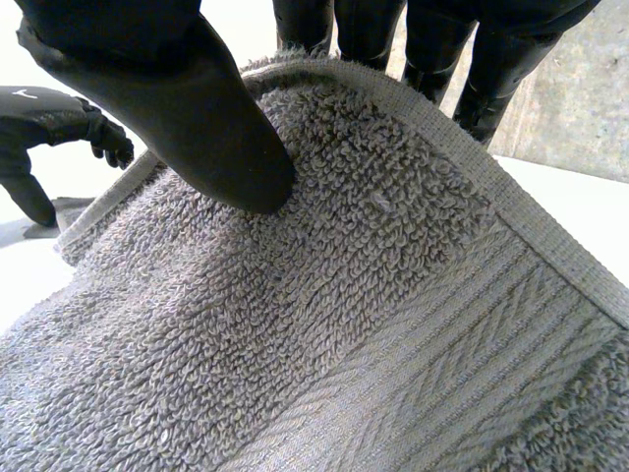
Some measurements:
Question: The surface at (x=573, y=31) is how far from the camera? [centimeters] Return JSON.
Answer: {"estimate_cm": 52.4}

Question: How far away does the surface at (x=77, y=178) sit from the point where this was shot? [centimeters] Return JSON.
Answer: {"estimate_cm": 51.7}

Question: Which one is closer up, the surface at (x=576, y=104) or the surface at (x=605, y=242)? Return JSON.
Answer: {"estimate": "surface at (x=605, y=242)"}

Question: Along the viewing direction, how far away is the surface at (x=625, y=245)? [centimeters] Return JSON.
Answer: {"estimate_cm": 38.6}

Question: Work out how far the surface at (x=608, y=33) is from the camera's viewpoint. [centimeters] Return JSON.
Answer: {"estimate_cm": 50.0}

